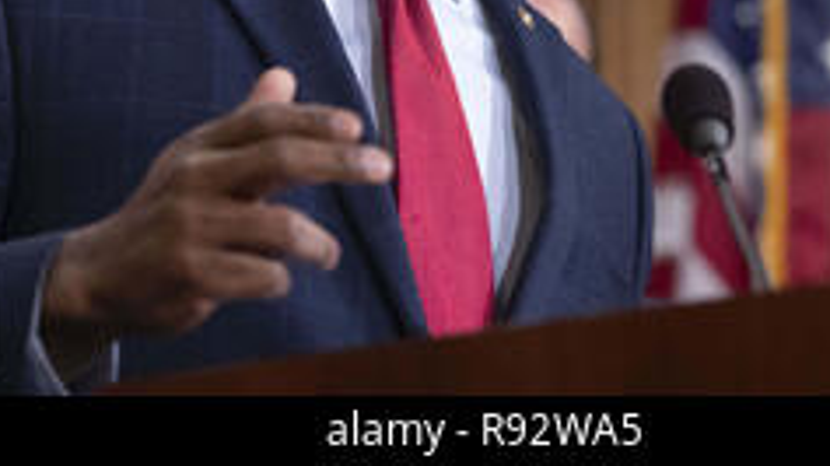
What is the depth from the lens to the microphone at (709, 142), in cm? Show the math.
Edge pixels: (685, 62), (750, 289)
True span across the view ≈ 19.2 cm
Span in the image = √((750 − 685)² + (289 − 62)²) = 236 px
Focal length ≈ 5330 px
Depth = focal length × true span ÷ span in the image = 5330 × 19.2 ÷ 236 = 433.6 cm
